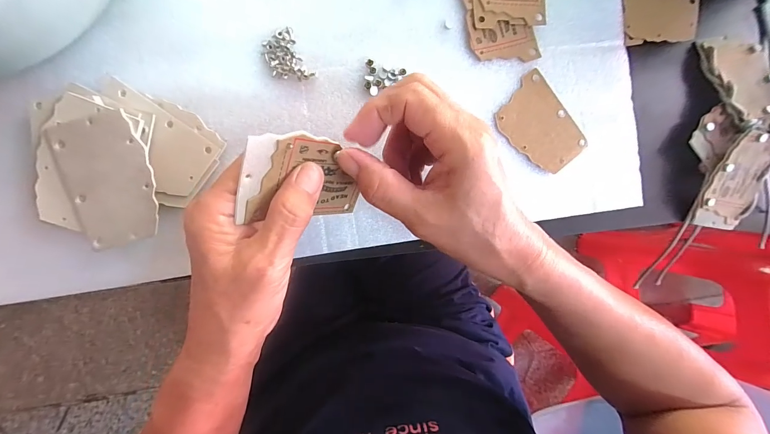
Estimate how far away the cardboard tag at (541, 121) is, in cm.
27.0
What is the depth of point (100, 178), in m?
0.216
